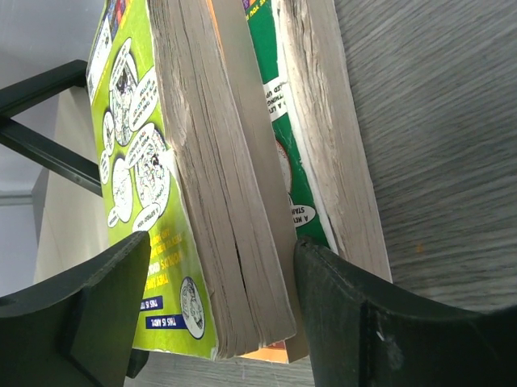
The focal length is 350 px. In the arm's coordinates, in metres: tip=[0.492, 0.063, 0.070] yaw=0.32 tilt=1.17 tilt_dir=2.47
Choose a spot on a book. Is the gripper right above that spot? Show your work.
Book: pixel (189, 169)
Going straight down, the gripper lands at: (219, 240)
Error right in the image ~ 0.011 m (as if seen from straight overhead; perspective puts the point's pixel left of the landing spot)
Error up in the image ~ 0.028 m
Image right, in the arm's axes = (cos(yaw), sin(yaw)) = (cos(0.32), sin(0.32)) = (0.949, 0.315)
Image up, in the arm's axes = (-sin(yaw), cos(yaw)) = (-0.315, 0.949)
Move = error right * image right + error up * image up = 0.011 * (0.949, 0.315) + 0.028 * (-0.315, 0.949) = (0.002, 0.030) m
New position = tip + move = (0.492, 0.063) + (0.002, 0.030) = (0.494, 0.093) m
Length of the move = sqrt(0.002**2 + 0.030**2) = 0.030 m
Lined up (within 0.02 m)? 0.030 >= 0.02, so no
